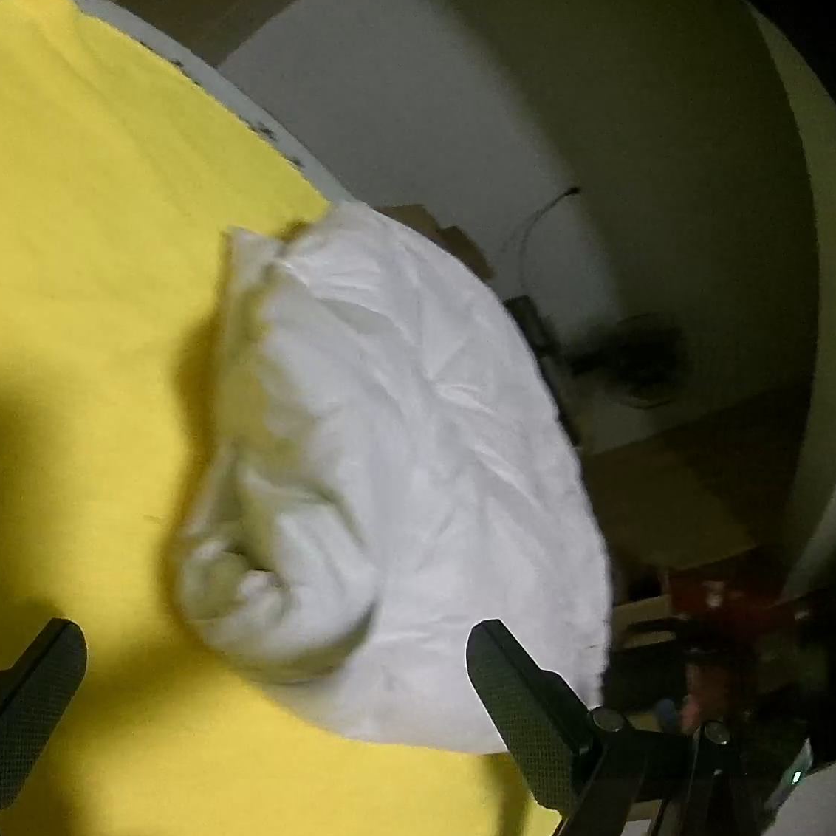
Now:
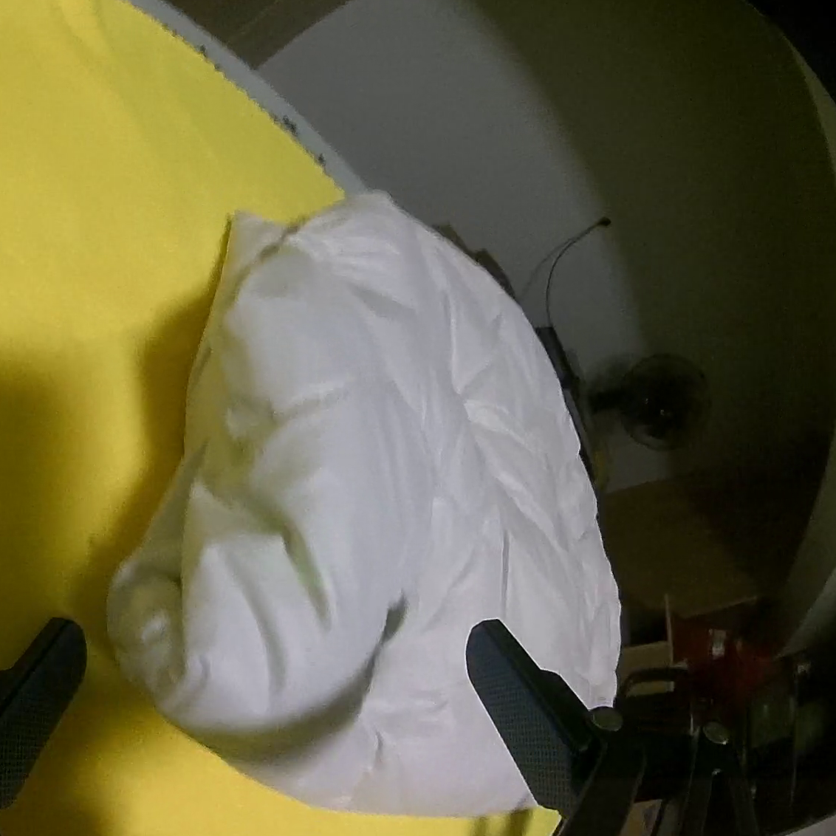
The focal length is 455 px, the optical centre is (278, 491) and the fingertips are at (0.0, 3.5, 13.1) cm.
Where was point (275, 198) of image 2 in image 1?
[264, 208]
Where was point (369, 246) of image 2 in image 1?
[353, 264]
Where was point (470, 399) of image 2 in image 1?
[442, 382]
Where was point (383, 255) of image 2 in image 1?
[365, 273]
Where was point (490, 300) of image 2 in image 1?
[460, 287]
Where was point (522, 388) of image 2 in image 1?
[494, 364]
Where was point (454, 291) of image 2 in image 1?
[426, 286]
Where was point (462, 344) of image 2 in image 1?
[434, 333]
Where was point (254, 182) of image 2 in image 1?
[243, 193]
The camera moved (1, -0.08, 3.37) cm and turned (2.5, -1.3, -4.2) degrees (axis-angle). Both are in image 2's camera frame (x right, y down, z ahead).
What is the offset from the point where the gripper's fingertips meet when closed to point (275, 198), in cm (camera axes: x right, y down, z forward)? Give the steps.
In image 1: (264, 208)
Lens distortion: significant, but it mostly cancels in the depth
With the camera's turn undone = (264, 208) rotated by (-2.5, 1.3, 4.2) degrees = (294, 235)
Disparity in y = 235 - 198 = 37 px
Pixels from centre = 235 - 491 = -256 px
Depth = (focal length * move down - pixels from centre * move ahead) / disparity = (455 * (-0.08) - (-256) * 3.37) / 37 = (-36.4 - (-862.72)) / 37 = 826.32 / 37 = 22.3 cm
Right of the camera ~ -0.2 cm
Down from the camera ~ -16.9 cm
From the fingertips = (right, down, depth) - fingertips = (-0.2, -16.9, 22.3) - (0.0, 3.5, 13.1) = (-0.2, -20.4, 9.2) cm
Between the fingers? no
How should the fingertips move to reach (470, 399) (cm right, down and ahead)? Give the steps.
In image 1: (442, 382)
Lens distortion: too large to triangulate
Depth ~ 23.0 cm
Right of the camera ~ 10.5 cm
Down from the camera ~ -5.0 cm
From the fingertips = (right, down, depth) - fingertips = (10.5, -5.0, 23.0) - (0.0, 3.5, 13.1) = (10.5, -8.5, 9.9) cm
Between the fingers? no
